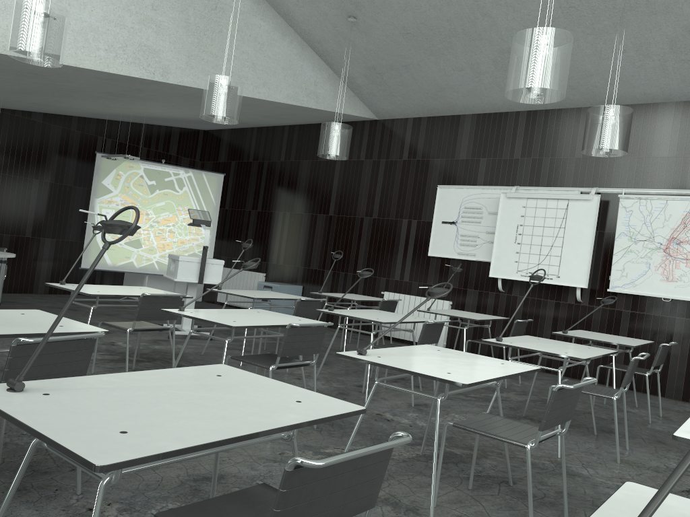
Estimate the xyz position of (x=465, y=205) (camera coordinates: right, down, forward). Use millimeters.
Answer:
(1620, -708, 8002)

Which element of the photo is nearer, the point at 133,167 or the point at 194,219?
the point at 194,219

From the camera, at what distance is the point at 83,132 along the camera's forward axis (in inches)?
378

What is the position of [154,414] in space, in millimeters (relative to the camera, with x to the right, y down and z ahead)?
(-495, 406, 1553)

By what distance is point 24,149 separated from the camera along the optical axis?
8918 millimetres

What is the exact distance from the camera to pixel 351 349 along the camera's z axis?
24.1ft

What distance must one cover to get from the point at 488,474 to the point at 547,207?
178 inches

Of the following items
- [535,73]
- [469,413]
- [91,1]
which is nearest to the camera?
[535,73]

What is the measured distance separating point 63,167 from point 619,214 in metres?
8.04

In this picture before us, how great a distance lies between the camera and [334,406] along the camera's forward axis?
184 cm

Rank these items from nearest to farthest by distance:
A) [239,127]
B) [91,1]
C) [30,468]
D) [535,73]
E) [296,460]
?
1. [296,460]
2. [30,468]
3. [535,73]
4. [91,1]
5. [239,127]

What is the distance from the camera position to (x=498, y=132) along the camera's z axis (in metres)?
7.88

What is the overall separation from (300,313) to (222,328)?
1.66 metres

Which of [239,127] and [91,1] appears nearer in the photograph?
[91,1]

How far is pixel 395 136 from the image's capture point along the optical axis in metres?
8.86

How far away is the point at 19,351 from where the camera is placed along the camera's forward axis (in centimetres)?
217

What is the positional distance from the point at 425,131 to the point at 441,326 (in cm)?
428

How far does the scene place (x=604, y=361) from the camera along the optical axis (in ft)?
22.5

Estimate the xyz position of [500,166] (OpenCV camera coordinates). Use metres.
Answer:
(2.03, -1.20, 7.81)

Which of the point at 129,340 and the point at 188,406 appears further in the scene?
the point at 129,340

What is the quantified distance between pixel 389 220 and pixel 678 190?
373 centimetres

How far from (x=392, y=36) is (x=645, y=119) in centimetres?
305

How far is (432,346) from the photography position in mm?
3519
